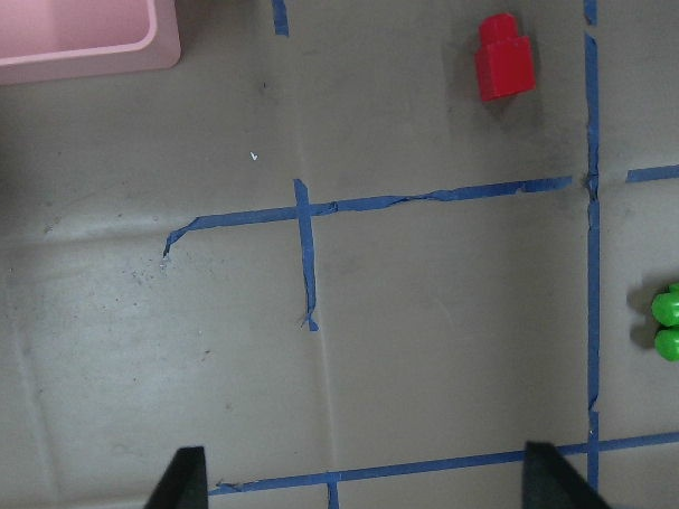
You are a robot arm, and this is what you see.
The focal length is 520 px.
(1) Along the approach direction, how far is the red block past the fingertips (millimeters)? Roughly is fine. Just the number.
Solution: 234
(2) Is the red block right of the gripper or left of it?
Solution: right
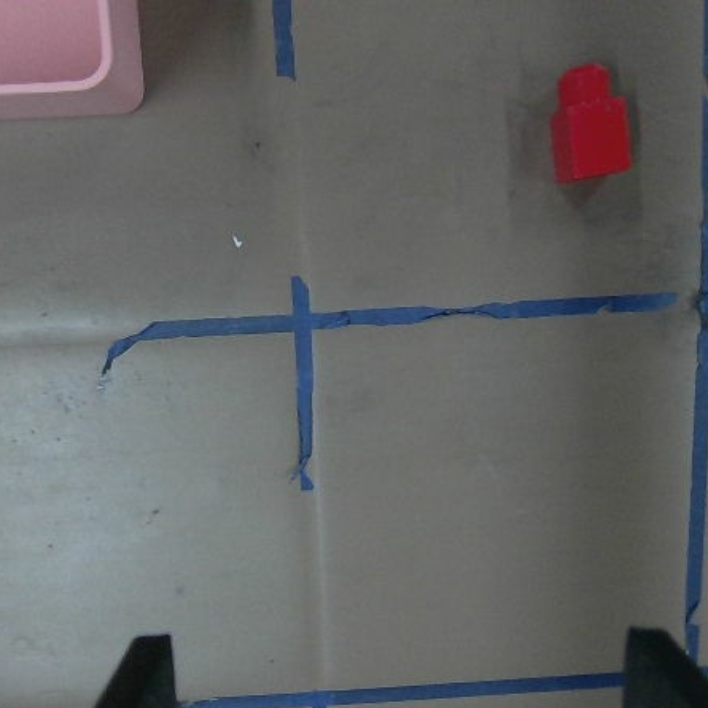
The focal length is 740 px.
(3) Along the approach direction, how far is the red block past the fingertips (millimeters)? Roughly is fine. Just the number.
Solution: 243
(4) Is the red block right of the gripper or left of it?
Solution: right
